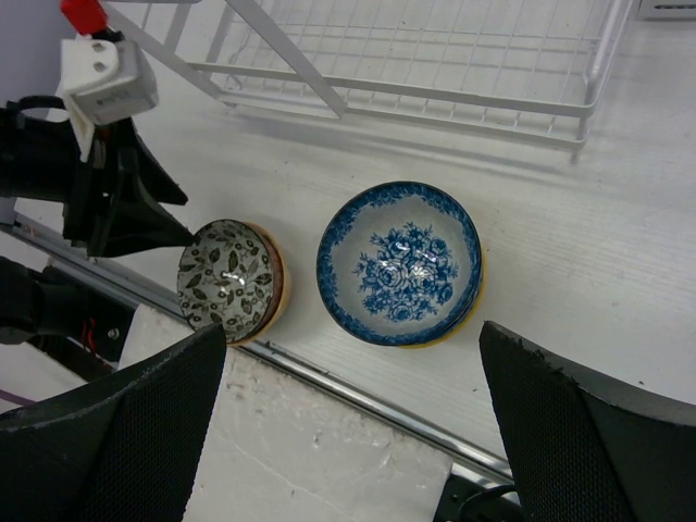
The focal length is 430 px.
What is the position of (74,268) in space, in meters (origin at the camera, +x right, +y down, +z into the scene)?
(-0.388, 0.000, 0.582)

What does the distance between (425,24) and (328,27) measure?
0.373 feet

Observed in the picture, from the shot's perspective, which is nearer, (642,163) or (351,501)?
(642,163)

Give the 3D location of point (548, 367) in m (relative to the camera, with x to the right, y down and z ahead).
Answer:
(0.044, 0.023, 0.098)

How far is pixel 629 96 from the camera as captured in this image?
13.45 inches

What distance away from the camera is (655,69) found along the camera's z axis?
1.106 feet

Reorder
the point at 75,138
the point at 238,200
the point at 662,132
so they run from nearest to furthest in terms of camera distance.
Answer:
the point at 75,138 < the point at 662,132 < the point at 238,200

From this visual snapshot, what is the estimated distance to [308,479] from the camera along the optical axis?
399 millimetres

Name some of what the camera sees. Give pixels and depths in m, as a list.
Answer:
- blue floral bowl [399,264]: 0.333 m

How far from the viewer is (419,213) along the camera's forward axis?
1.044ft

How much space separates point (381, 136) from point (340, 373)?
236mm

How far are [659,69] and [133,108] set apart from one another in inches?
15.28

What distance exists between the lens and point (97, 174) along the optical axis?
0.946 ft

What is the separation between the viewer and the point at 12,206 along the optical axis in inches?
27.31

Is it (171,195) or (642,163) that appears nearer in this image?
(642,163)

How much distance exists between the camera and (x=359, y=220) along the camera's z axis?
32.3cm

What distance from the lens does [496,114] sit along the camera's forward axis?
38.4 cm

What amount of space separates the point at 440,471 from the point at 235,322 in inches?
9.21
